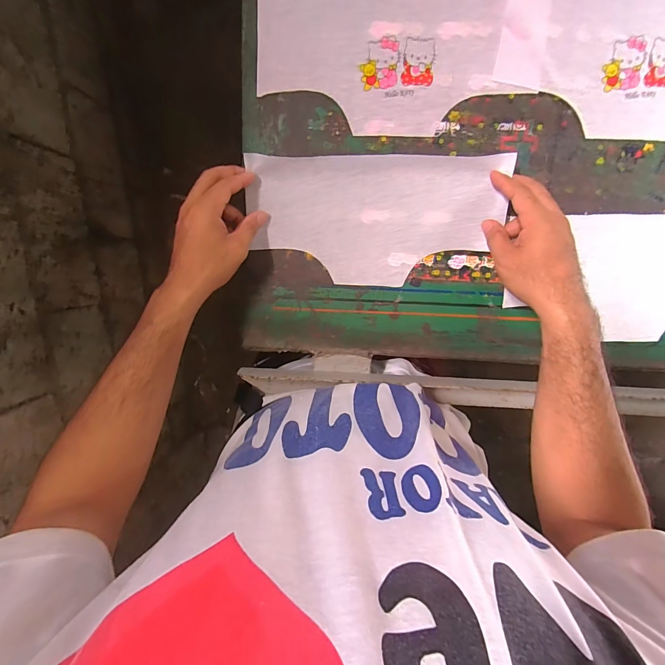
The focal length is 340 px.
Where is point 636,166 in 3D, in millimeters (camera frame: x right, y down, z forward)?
(360, -197, 403)

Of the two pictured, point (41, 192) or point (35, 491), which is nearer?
point (35, 491)

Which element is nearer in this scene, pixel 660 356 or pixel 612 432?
pixel 612 432

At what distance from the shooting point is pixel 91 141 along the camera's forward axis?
1.035m

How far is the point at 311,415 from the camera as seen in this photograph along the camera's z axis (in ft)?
1.153

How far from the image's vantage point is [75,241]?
94.2cm

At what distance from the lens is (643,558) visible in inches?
10.01

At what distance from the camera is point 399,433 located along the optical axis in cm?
32.6

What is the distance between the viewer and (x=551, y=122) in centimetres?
39.7

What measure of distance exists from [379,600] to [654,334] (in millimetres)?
482

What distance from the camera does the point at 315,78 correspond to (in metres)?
0.394

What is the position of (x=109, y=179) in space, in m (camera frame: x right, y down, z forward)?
(-0.725, -0.497, 1.108)

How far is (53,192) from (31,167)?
0.215ft

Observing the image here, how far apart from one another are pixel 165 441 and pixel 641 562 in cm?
143.7

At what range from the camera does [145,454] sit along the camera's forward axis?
14.19 inches

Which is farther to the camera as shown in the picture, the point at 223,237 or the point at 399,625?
the point at 223,237

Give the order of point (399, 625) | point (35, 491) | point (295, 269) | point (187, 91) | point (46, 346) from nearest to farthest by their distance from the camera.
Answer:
point (399, 625) → point (35, 491) → point (295, 269) → point (46, 346) → point (187, 91)

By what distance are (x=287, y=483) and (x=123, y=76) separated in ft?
5.262

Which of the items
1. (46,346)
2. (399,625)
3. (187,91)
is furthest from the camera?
(187,91)

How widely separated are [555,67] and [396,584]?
0.530 m

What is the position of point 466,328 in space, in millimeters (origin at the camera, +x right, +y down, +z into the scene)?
(172, -5, 437)

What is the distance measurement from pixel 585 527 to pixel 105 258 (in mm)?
1287

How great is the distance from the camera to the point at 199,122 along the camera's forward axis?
4.805 feet
